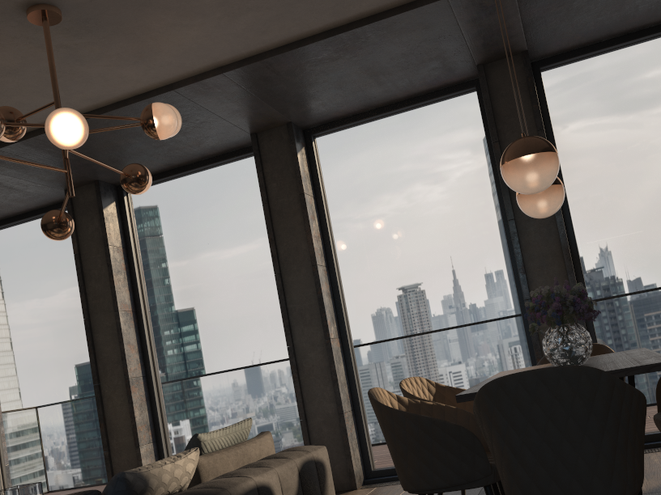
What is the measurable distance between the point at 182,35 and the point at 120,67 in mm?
533

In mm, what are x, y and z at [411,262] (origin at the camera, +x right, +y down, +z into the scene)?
(654, 123, 5798)

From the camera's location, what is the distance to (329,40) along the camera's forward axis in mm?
4668

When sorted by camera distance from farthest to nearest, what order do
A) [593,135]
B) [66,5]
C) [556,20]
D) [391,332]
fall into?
[391,332] → [593,135] → [556,20] → [66,5]

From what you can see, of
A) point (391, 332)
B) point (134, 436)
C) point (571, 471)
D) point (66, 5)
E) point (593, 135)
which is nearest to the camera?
point (571, 471)

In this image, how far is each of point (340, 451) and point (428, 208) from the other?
81.6 inches

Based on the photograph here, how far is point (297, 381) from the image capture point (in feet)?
18.7

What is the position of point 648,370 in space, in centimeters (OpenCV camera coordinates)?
(109, 42, 239)

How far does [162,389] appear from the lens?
646cm

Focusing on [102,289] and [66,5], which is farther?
[102,289]

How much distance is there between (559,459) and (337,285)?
392 cm

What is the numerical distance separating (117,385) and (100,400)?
8.4 inches

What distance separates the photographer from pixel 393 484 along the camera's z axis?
5381 millimetres

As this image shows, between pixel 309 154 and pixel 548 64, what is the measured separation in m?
2.03

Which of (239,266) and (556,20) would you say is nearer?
(556,20)

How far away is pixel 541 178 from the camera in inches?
114

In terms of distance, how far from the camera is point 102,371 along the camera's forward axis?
20.9ft

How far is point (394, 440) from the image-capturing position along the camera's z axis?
9.42 feet

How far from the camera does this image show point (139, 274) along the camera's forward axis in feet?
21.9

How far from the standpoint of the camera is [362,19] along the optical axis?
4.57m

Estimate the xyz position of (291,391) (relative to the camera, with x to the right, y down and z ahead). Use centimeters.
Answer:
(-34, 123, 604)

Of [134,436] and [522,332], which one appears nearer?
[522,332]

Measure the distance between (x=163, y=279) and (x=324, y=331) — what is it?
1771 mm
